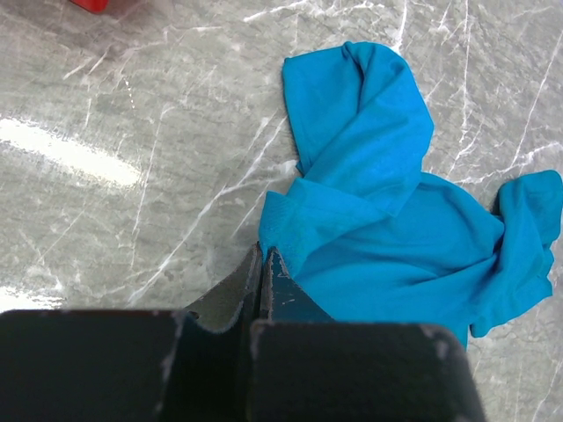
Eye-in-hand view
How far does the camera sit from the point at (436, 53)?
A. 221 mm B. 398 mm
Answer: B
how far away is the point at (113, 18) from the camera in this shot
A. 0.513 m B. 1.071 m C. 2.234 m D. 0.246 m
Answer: D
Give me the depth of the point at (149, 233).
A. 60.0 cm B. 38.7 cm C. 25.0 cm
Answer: C
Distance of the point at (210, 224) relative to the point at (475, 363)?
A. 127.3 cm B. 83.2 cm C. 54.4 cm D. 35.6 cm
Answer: D
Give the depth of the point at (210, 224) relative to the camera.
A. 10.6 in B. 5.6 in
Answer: A
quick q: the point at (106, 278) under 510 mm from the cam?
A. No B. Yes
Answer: B
